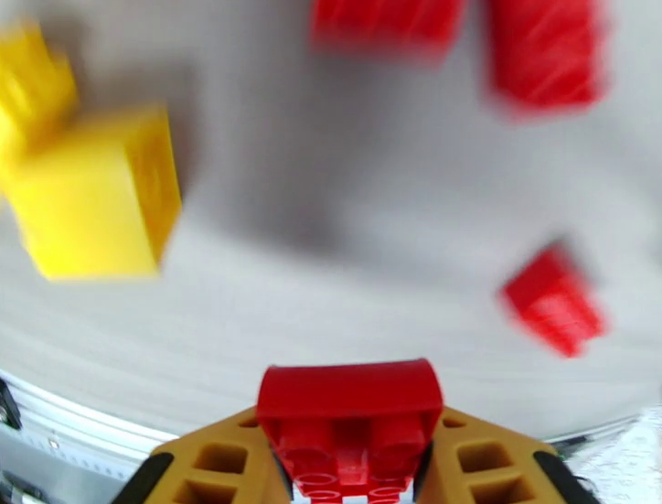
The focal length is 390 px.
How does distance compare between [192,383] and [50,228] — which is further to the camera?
[192,383]

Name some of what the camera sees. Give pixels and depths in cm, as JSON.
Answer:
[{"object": "small red lego", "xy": [350, 412], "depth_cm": 6.2}]

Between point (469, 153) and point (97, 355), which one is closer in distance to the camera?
point (469, 153)

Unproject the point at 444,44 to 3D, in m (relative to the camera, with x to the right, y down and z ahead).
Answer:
(0.025, -0.047, 0.074)

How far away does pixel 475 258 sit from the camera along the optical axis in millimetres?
138

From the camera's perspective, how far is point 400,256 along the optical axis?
13.2cm

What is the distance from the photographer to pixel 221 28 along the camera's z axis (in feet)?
0.268

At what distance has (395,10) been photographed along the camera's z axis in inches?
2.70

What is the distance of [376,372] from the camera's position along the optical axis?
68mm

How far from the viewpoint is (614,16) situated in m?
0.085

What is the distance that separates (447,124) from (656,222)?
5.89 inches

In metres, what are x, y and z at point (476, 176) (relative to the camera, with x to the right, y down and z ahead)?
(0.048, -0.024, 0.118)

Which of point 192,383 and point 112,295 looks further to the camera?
point 192,383

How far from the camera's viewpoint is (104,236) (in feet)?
0.250

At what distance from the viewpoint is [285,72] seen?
9.1 centimetres

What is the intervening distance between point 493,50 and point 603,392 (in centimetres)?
33.2

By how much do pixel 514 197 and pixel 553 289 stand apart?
4.2 cm

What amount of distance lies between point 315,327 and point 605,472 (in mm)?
754
